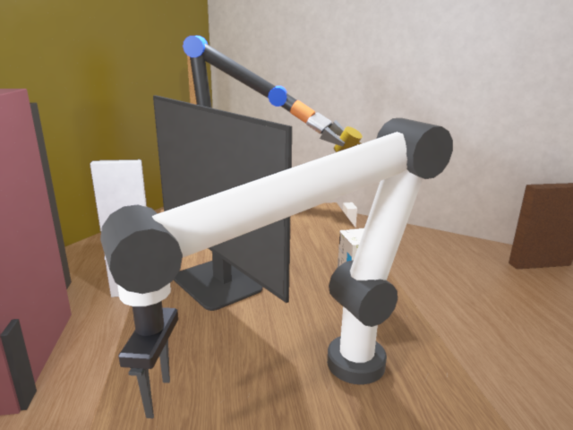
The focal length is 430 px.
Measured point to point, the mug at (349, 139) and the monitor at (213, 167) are 61.7 cm apart.
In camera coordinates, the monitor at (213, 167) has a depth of 101.8 cm.
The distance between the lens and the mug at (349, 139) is 147.6 cm.
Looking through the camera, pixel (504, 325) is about 253.2 cm away.
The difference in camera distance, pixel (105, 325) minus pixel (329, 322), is 147.6 cm.
